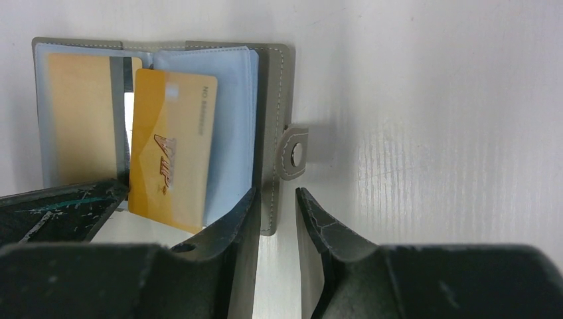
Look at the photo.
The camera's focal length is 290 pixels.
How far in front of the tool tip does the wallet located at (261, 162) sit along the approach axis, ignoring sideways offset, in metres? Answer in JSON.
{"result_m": 0.015}
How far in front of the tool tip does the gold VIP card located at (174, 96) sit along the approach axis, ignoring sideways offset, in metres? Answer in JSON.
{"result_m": 0.042}
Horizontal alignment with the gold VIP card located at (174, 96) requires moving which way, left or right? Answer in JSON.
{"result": "left"}
